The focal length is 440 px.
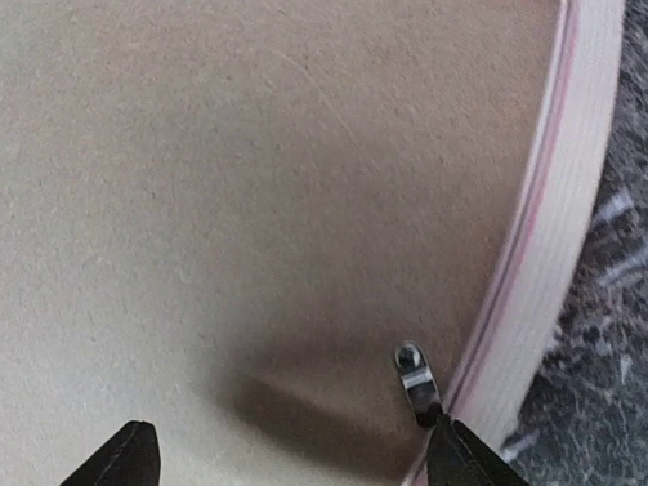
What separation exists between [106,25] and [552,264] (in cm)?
15.9

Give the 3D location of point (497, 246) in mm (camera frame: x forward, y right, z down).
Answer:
(113, 47, 1)

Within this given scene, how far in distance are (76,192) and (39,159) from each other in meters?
0.022

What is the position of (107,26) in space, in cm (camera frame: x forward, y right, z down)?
(12.4, -7.2, -7.3)

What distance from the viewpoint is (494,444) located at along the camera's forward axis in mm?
116

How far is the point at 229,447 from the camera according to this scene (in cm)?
11.6

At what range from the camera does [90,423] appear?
0.395ft

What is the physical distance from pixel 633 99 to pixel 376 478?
0.138m

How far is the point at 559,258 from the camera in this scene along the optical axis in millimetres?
113

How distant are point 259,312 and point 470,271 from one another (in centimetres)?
5.7

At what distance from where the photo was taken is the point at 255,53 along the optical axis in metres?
0.119

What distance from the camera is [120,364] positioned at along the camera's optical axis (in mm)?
120

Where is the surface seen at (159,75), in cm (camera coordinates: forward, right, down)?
(12.2, -5.0, -5.1)

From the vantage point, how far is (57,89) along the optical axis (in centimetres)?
12.5

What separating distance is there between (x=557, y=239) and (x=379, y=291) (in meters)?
0.053

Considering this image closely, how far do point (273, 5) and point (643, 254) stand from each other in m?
0.136

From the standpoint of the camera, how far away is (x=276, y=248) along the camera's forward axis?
11.7 centimetres

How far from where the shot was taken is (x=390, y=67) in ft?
0.381
